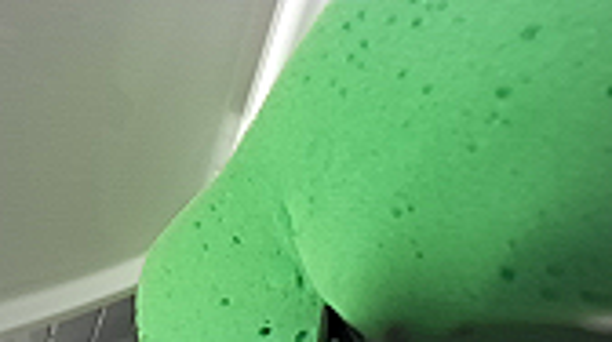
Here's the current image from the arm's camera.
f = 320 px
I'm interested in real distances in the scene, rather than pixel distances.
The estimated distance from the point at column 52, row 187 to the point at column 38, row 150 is 20 millimetres.
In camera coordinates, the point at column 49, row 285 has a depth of 168 millimetres.
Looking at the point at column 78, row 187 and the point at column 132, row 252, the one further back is the point at column 132, row 252.
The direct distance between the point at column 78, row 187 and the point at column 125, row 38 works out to 78 millimetres.
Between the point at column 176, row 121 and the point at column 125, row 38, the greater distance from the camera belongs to the point at column 176, row 121.
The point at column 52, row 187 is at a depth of 154 millimetres.
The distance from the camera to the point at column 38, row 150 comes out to 144 millimetres.
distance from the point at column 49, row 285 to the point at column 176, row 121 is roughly 110 millimetres
